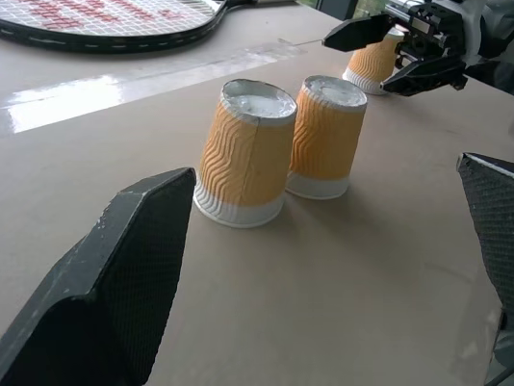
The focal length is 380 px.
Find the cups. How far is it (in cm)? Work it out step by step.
Location: (246, 152)
Edge pixels: (233, 226), (258, 81)
Apparent size = √((258 − 233)² + (226 − 81)²) = 147 px
Real size ≈ 10.3 cm
Distance from the camera = focal length × real size ÷ apparent size = 380 × 10.3 ÷ 147 = 26.6 cm
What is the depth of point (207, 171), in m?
0.262
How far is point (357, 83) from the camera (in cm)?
52.6
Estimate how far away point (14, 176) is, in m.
0.249
